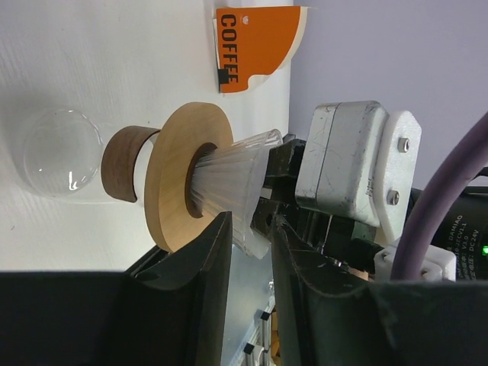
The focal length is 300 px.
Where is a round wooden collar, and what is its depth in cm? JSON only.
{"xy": [197, 125], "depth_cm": 21.5}
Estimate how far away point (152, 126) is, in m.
0.376
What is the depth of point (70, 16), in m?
0.259
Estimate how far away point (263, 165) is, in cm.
18.2
